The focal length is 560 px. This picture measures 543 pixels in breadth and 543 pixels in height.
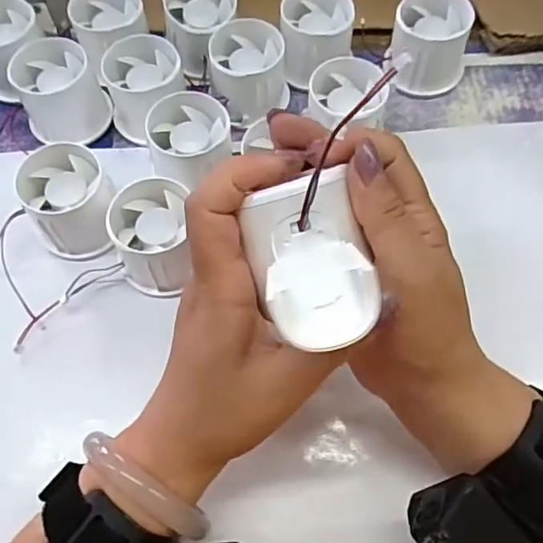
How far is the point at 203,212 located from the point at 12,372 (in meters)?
0.18

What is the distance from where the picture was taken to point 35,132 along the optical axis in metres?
0.40

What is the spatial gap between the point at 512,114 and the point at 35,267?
341 mm

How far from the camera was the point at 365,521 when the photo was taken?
29.9 centimetres

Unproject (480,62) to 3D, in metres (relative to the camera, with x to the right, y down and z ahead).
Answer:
(0.158, -0.159, 0.423)

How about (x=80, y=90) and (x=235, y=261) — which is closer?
(x=235, y=261)

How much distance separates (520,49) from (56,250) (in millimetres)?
362

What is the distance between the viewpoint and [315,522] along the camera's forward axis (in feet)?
0.98

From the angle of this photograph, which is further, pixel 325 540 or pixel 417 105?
pixel 417 105

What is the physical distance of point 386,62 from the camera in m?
0.42

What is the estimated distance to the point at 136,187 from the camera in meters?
0.32

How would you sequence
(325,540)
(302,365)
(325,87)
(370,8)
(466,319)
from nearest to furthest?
(302,365) → (466,319) → (325,540) → (325,87) → (370,8)

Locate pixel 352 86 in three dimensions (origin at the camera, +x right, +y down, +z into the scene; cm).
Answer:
(5.4, -12.2, 37.0)

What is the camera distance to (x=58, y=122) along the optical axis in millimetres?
376

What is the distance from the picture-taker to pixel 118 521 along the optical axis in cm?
23.0

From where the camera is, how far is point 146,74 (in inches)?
14.85

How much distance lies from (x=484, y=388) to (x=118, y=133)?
0.976 ft

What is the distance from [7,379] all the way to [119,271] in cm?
8.9

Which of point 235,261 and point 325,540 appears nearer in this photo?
point 235,261

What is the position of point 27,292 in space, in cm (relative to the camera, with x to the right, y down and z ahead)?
(-14.7, 1.3, 33.6)

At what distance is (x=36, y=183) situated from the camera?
33.9 centimetres

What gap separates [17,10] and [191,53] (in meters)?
0.13

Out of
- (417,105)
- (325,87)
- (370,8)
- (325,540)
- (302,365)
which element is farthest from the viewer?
(370,8)
